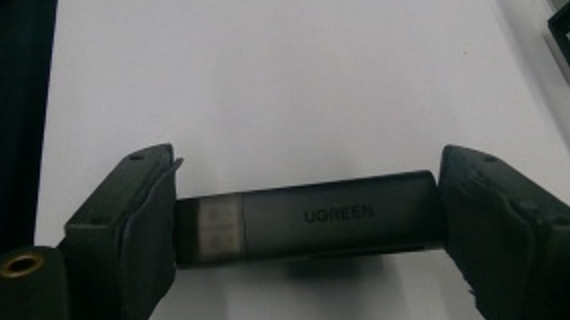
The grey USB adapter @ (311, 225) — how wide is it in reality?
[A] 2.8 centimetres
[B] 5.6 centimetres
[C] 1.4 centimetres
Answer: C
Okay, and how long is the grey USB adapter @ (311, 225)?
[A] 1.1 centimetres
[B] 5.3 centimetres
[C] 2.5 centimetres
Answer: B
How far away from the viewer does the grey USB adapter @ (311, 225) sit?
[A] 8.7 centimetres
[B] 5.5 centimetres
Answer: A
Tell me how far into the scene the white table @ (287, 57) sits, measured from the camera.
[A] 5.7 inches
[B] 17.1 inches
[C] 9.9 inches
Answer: A
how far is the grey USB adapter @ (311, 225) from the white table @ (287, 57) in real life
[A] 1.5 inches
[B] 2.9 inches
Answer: B
